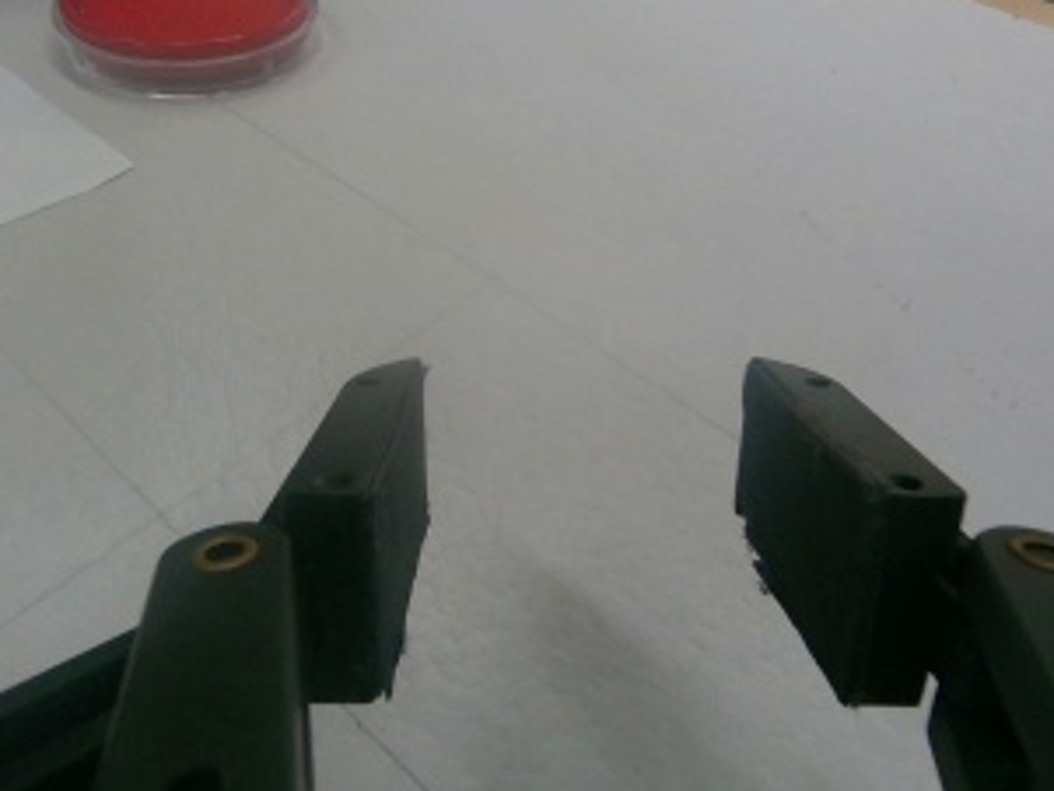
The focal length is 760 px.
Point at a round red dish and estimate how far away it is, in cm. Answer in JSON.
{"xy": [176, 22], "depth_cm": 23.2}
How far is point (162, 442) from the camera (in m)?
0.149
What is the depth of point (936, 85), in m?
0.280
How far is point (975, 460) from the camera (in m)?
0.166
